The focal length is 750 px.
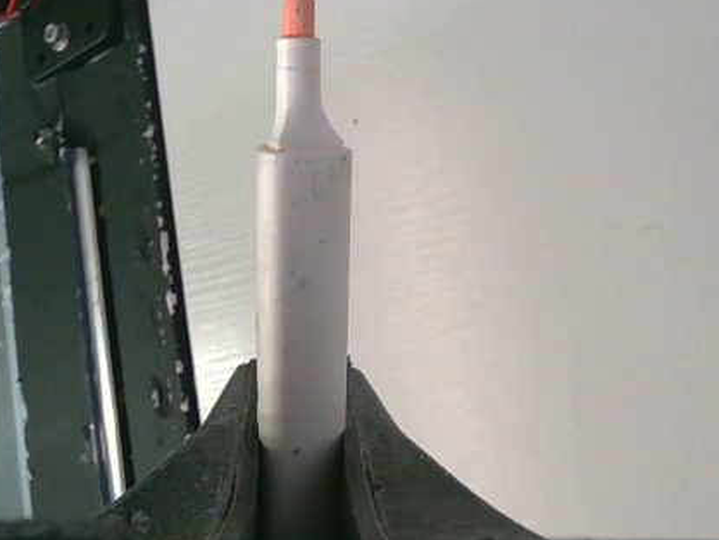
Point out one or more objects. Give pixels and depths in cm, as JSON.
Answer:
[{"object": "white pen", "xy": [302, 266], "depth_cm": 9.6}]

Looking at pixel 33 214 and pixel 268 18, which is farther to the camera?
pixel 33 214

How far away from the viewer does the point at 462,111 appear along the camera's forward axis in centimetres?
27.1

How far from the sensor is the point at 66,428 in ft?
1.20

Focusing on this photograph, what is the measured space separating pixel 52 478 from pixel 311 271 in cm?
33.1

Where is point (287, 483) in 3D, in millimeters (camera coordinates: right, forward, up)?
(-10, 99, -29)

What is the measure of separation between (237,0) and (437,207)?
139 mm

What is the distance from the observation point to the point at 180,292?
0.34 metres

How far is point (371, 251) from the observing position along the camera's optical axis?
286 millimetres

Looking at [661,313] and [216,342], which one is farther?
[216,342]

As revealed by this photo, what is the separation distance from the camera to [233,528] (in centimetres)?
7.4

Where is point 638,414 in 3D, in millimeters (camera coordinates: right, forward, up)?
(86, 234, -45)

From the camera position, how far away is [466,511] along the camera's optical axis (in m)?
0.08

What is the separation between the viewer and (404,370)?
10.86 inches

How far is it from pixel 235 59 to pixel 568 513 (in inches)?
8.96

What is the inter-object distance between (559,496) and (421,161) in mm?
126

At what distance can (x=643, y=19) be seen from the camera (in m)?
0.24

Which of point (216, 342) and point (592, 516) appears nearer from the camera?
point (592, 516)
